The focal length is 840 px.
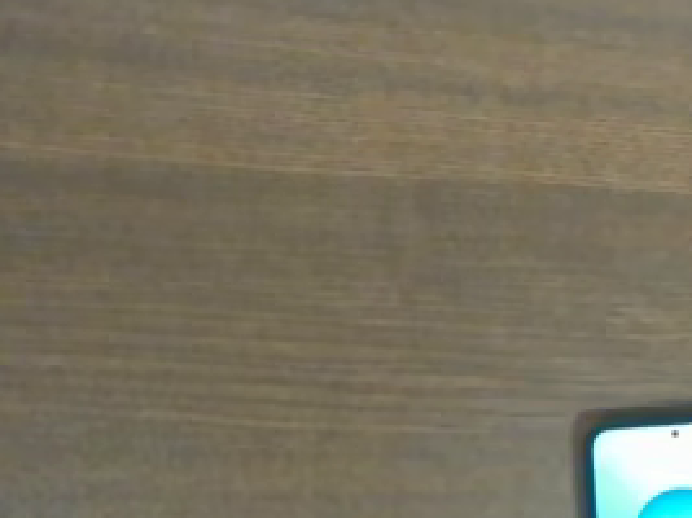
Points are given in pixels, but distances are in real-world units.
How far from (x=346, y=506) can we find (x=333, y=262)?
98mm

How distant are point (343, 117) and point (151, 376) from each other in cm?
12.9

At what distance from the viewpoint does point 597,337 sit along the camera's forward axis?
34.4 cm

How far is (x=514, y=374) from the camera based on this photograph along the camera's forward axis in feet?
1.126

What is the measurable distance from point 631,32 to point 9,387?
11.55 inches

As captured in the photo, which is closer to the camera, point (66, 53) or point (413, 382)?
point (413, 382)

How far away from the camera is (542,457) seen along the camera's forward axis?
33.7 centimetres

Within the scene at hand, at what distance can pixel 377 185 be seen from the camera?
357 mm

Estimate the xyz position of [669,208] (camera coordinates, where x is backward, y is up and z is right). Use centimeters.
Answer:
(-35.3, 2.3, 14.1)

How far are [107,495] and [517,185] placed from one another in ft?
0.671

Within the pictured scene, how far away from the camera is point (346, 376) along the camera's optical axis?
345 millimetres

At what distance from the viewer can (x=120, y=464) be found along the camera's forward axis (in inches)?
13.49

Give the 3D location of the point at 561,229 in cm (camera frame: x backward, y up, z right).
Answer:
(-35.2, 1.3, 9.2)

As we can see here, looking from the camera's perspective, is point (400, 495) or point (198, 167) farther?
point (198, 167)

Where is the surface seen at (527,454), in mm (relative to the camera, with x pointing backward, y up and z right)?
(-338, -81, 75)

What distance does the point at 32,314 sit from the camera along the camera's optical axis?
35.3 cm

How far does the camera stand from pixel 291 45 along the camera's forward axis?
1.206ft

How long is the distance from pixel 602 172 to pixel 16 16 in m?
0.242

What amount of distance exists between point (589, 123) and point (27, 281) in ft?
0.772

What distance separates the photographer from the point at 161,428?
13.56 inches
